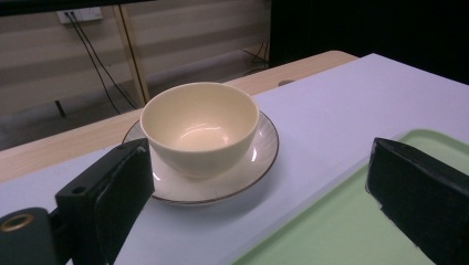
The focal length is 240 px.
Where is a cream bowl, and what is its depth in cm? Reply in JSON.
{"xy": [199, 118], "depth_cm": 30.8}
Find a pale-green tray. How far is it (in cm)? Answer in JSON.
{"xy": [341, 233], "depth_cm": 21.8}
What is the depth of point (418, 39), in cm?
81.9
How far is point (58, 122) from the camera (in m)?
1.417
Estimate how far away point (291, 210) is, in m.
0.242
